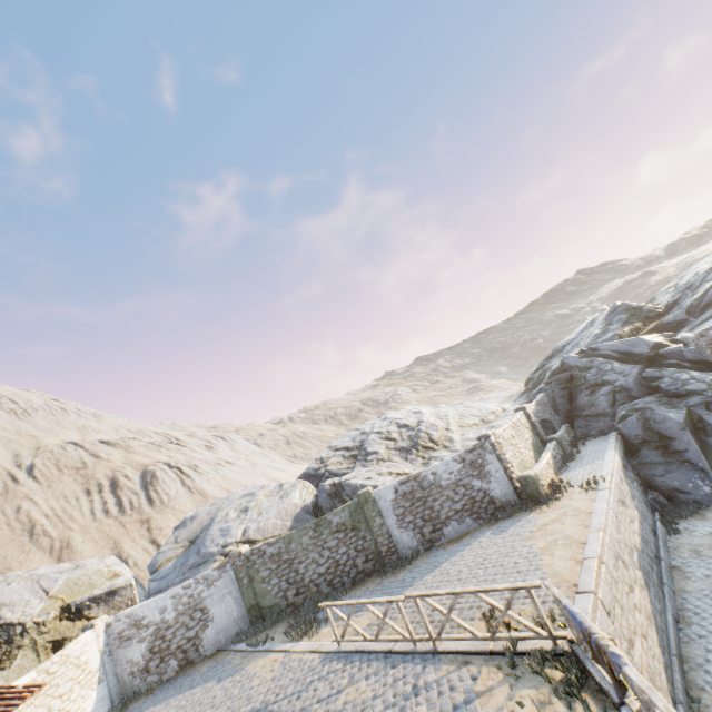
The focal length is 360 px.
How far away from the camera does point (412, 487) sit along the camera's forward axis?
50.9 ft

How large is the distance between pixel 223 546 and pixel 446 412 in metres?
19.2

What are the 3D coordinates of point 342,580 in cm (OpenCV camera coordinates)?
(-59, 949, 1508)

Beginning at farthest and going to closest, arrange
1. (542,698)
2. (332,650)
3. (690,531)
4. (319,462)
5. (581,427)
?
(319,462) → (581,427) → (690,531) → (332,650) → (542,698)

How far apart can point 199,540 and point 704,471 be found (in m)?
24.4

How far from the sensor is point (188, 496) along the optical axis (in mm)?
41125

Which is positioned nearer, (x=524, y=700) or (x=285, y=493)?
(x=524, y=700)

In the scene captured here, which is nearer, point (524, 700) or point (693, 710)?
point (524, 700)

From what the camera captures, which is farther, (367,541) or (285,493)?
(285,493)

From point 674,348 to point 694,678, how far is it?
15.4m

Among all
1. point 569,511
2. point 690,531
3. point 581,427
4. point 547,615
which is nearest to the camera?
point 547,615

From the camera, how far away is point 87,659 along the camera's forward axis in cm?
1353

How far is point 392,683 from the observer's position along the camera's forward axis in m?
8.00

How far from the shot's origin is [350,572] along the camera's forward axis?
49.6 feet

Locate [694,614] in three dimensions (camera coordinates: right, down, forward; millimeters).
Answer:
(9798, 7481, 10297)

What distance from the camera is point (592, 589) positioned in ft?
25.6

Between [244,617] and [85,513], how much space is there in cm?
3277

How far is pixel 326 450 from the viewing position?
27906 millimetres

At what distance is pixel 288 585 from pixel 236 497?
949cm

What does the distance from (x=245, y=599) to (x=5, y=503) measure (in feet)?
131

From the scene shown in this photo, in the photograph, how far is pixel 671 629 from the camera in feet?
32.1

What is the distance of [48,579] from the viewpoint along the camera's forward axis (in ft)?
55.6

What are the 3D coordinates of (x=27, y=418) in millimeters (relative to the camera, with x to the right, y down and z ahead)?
(-54223, 10368, 58719)
